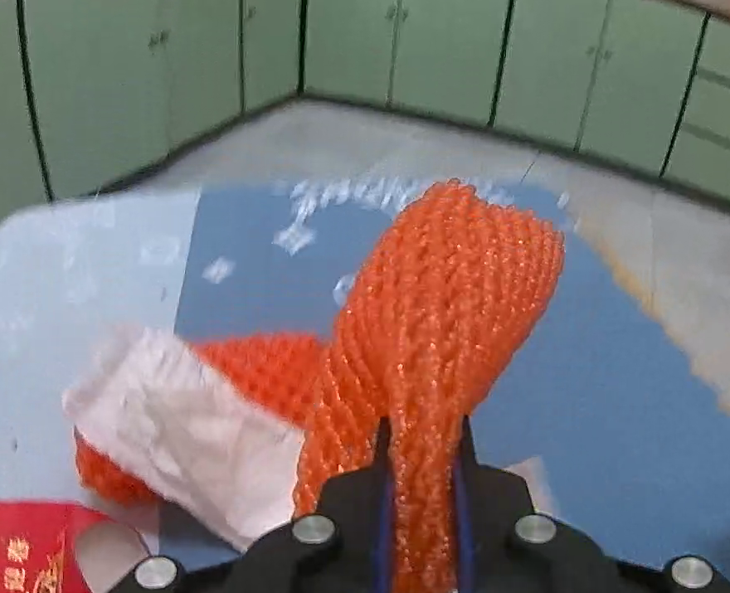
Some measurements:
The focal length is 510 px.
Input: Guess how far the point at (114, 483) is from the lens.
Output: 7.4 inches.
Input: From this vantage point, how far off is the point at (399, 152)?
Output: 72.7 inches.
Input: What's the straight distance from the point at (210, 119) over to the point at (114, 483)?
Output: 73.7 inches.
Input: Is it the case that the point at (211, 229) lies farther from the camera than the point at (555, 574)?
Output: Yes.
